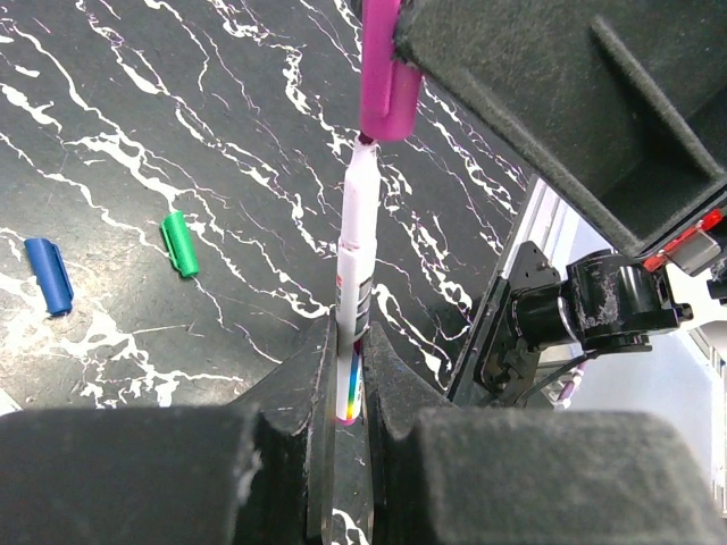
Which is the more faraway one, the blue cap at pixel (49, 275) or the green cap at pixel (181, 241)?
The green cap.
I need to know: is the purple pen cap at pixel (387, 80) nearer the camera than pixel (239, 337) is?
Yes.
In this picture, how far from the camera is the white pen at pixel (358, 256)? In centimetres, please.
About 11.4 cm.
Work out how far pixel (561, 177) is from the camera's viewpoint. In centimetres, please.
About 9.1 cm.
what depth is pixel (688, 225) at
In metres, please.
About 0.102 m.
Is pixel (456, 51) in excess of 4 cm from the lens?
Yes.
